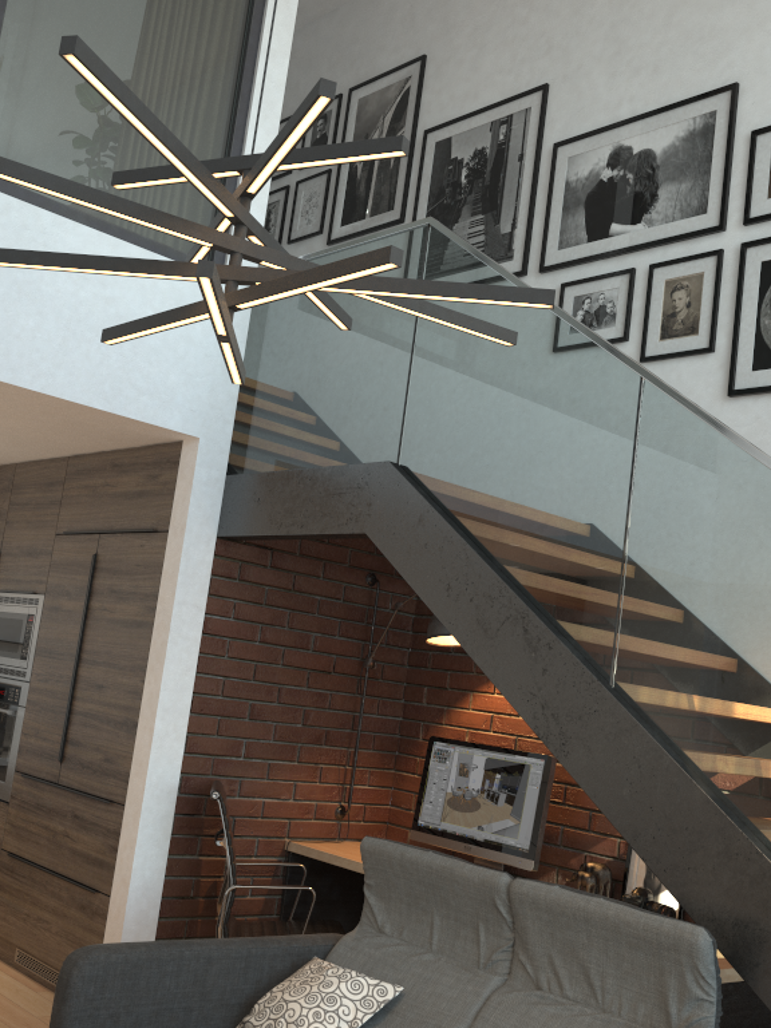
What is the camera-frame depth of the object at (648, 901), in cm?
432.4
